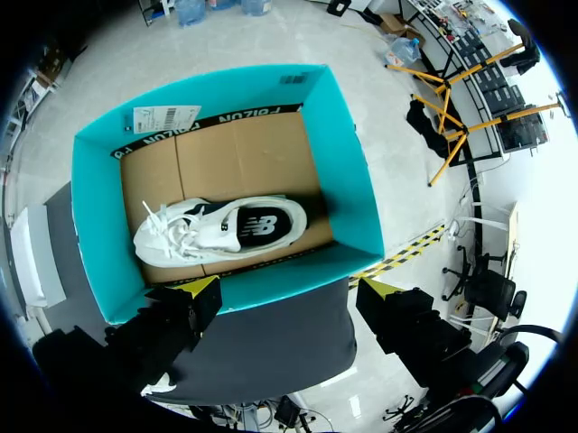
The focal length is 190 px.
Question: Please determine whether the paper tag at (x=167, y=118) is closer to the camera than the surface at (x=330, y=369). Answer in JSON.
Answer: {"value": true}

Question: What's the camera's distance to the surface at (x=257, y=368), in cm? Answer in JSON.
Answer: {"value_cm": 33.5}

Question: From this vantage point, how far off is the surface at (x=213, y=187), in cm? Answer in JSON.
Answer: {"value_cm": 32.2}

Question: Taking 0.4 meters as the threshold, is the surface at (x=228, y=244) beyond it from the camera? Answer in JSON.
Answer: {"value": false}

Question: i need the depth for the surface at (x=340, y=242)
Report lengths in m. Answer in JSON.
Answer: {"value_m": 0.341}

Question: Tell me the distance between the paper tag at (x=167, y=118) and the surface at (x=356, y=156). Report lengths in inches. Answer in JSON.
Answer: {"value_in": 11.5}

